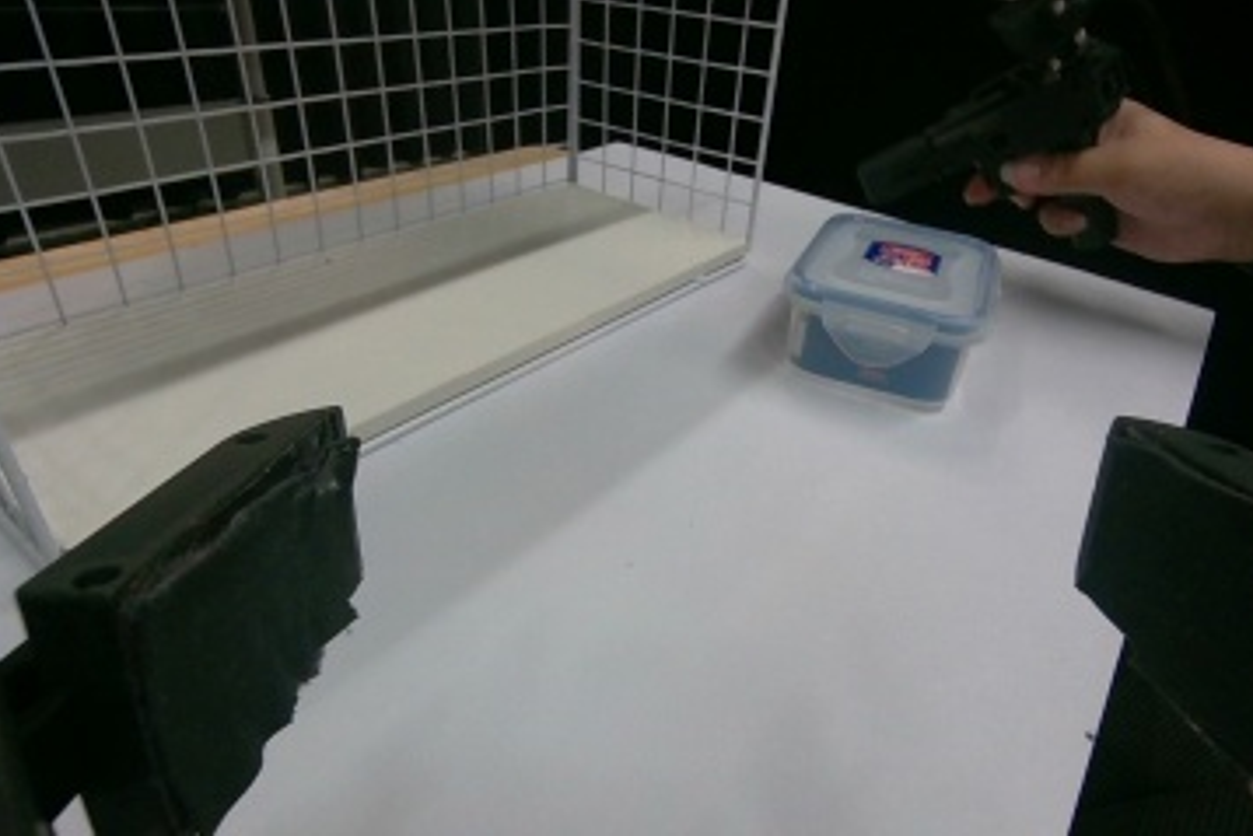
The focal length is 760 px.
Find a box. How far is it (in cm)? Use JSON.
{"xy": [887, 309], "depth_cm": 34.1}
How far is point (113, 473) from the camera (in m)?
0.26
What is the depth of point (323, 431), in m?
0.09
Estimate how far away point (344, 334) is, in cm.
34.8
